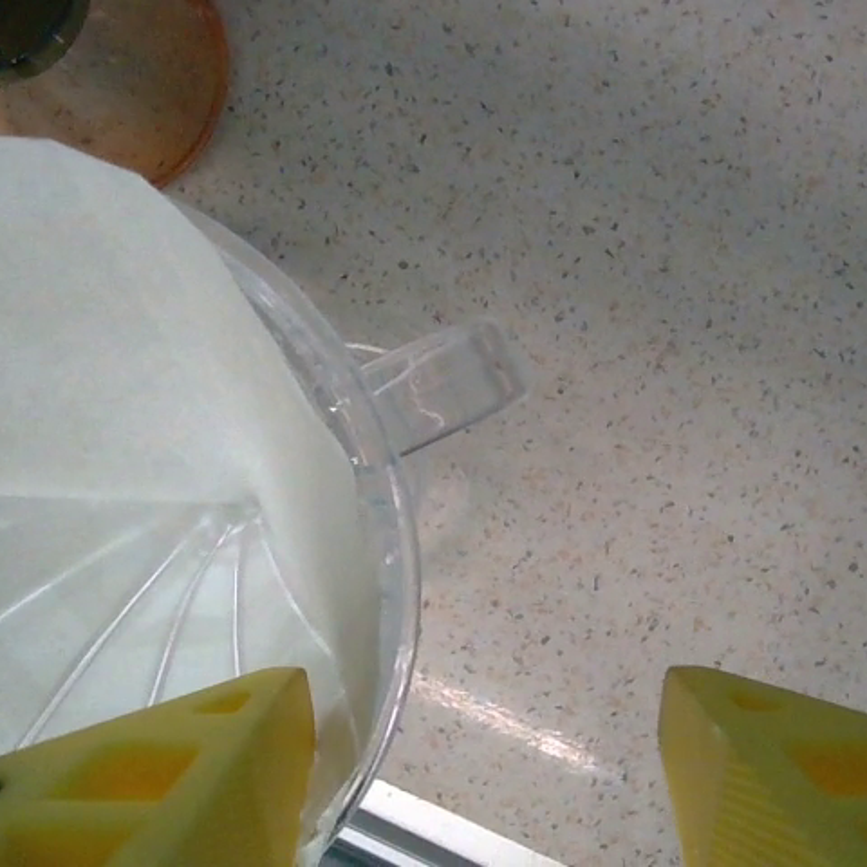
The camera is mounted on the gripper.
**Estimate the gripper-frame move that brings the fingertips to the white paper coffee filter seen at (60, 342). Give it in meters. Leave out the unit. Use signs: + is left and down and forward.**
(+0.061, -0.040, +0.028)

